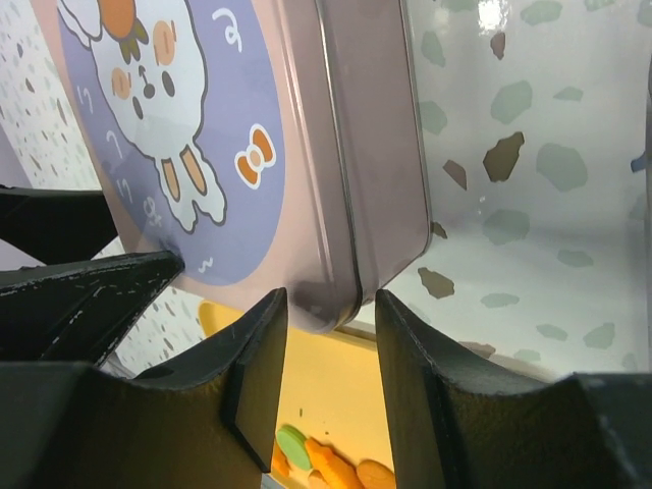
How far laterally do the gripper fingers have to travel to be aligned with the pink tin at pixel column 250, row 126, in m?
left 0.026
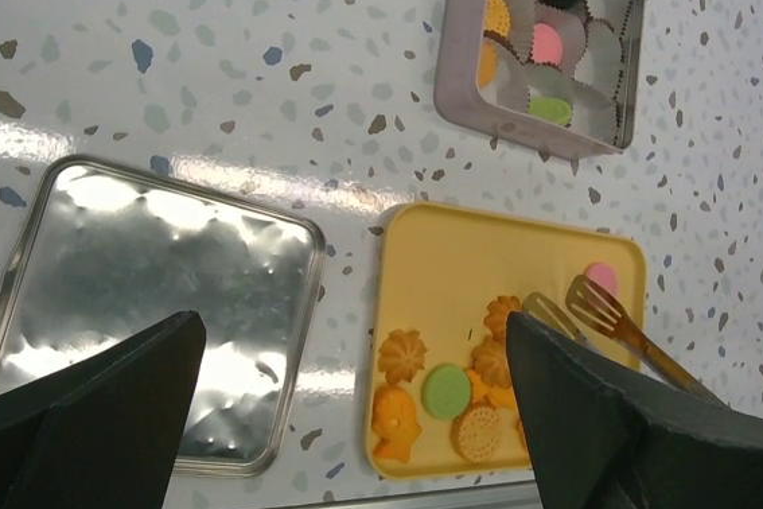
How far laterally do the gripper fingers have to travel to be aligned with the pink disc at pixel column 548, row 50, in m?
right 0.163
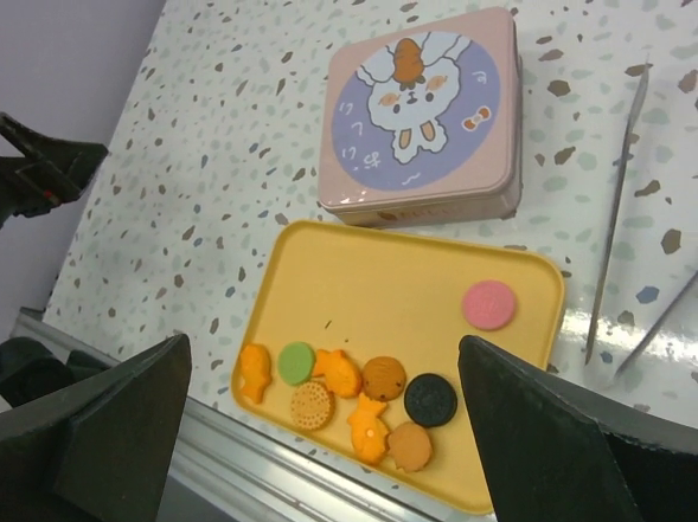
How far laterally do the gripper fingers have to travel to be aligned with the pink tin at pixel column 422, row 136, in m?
right 0.085
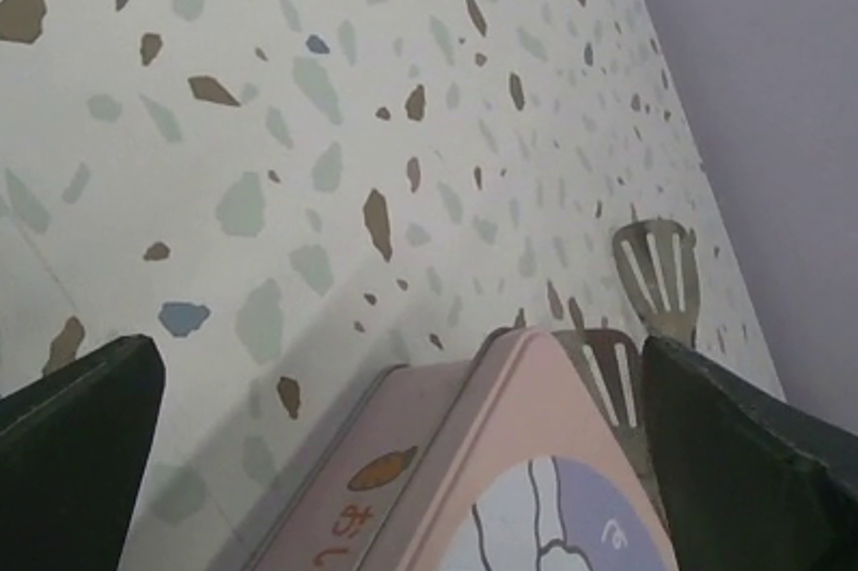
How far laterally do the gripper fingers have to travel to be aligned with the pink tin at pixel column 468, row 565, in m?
right 0.014
